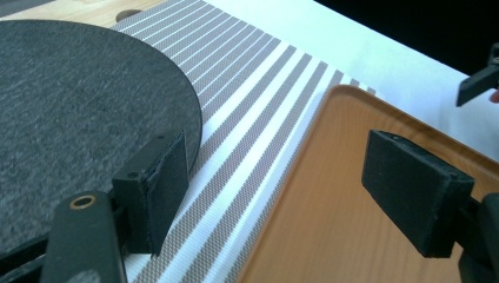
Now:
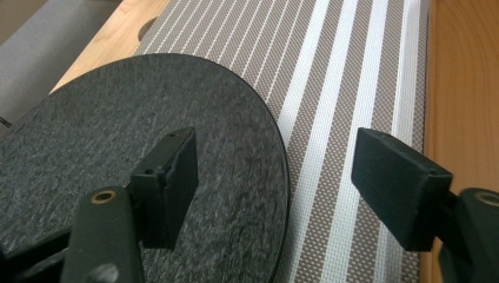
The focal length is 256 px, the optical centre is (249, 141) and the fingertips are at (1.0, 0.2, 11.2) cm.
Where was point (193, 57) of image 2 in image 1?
[161, 53]
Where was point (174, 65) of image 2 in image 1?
[143, 52]
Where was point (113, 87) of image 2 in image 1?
[82, 43]
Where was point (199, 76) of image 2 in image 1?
[160, 68]
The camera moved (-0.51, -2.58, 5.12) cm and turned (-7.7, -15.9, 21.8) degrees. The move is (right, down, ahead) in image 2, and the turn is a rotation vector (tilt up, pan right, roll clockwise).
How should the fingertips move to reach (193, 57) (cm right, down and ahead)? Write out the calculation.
Same point in image 1: (161, 53)
Lens distortion: small
Corrected for the turn = (161, 53) rotated by (7.7, 15.9, -21.8) degrees = (200, 47)
Shift in y = 47 - 57 = -10 px
Pixels from centre = 47 - 141 = -94 px
Depth = (focal length * move down - pixels from centre * move ahead) / shift = (256 * (-2.58) - (-94) * 5.12) / (-10) = (-660.48 - (-481.28)) / (-10) = -179.2 / (-10) = 17.9 cm
Right of the camera = (x - centre x) * depth / focal length = (193 - 249) * 17.9 / 256 = -3.9 cm
Down from the camera = (y - centre y) * depth / focal length = (57 - 141) * 17.9 / 256 = -5.9 cm
From the fingertips = (right, down, depth) - fingertips = (-3.9, -5.9, 17.9) - (1.0, 0.2, 11.2) = (-4.9, -6.1, 6.7) cm
Is that point where the fingertips would close? no
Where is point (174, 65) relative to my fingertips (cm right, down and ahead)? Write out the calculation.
Same point in image 1: (143, 52)
Lens distortion: small
Corrected for the turn = (143, 52) rotated by (7.7, 15.9, -21.8) degrees = (185, 54)
Shift in x = 185 - 174 = 11 px
Pixels from centre = 185 - 249 = -64 px
Depth = (focal length * move right - pixels from centre * move ahead) / shift = (256 * (-0.51) - (-64) * 5.12) / 11 = (-130.56 - (-327.68)) / 11 = 197.12 / 11 = 17.9 cm
Right of the camera = (x - centre x) * depth / focal length = (174 - 249) * 17.9 / 256 = -5.2 cm
Down from the camera = (y - centre y) * depth / focal length = (65 - 141) * 17.9 / 256 = -5.3 cm
From the fingertips = (right, down, depth) - fingertips = (-5.2, -5.3, 17.9) - (1.0, 0.2, 11.2) = (-6.2, -5.5, 6.7) cm
Is that point where the fingertips would close? no
